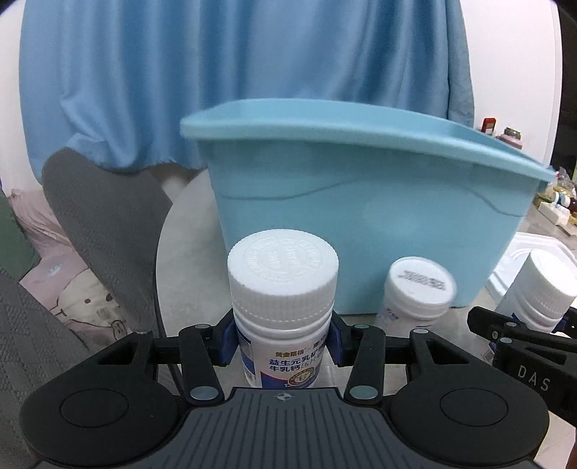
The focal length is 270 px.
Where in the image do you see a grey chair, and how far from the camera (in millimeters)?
(104, 223), 546 millimeters

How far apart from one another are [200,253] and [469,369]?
315 millimetres

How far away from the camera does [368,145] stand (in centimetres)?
13.4

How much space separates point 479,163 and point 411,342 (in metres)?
0.126

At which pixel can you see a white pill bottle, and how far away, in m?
(282, 307), 0.095 m

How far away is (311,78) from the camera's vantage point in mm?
603

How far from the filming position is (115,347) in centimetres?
7.7

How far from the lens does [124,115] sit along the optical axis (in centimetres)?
59.7

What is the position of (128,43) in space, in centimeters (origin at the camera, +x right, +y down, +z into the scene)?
(-45.1, -59.3, 50.6)

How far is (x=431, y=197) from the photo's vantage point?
0.539ft

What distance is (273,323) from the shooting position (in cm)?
10.0

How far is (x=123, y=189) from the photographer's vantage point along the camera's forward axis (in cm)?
63.7

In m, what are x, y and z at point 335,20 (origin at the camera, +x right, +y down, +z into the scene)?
(0.130, -0.602, 0.509)

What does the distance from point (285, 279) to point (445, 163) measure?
0.132 m

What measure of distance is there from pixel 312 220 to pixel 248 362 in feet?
0.325

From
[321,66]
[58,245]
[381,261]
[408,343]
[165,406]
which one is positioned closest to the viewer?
[165,406]

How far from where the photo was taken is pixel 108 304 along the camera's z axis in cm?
72.6

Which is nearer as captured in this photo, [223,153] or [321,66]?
[223,153]

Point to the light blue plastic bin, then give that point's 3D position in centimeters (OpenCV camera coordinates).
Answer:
(361, 216), at (5.1, -2.2, 17.7)

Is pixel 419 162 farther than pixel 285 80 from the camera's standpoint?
No
